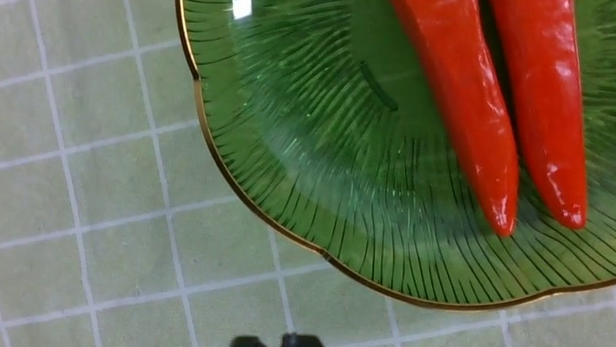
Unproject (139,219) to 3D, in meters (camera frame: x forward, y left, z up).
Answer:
(0.343, 0.082, -0.022)

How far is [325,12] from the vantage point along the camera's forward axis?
33.4 centimetres

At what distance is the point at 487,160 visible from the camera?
0.998 feet

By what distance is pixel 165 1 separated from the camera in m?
0.34

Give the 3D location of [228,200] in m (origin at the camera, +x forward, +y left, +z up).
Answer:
(0.338, 0.038, -0.013)

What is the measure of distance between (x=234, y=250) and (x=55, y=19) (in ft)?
0.47

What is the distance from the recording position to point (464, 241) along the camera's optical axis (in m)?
0.32

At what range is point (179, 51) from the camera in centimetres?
34.3

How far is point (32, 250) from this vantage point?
13.70 inches

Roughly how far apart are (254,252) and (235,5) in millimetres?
113

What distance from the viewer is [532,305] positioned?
0.32 m

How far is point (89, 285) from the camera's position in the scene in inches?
13.56

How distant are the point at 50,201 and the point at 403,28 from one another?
188 mm

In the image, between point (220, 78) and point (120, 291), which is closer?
point (220, 78)

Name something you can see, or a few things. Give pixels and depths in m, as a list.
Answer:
- green plate (304, 156): 0.325 m

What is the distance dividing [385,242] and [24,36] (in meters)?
0.20

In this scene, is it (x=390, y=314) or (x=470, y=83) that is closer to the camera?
(x=470, y=83)
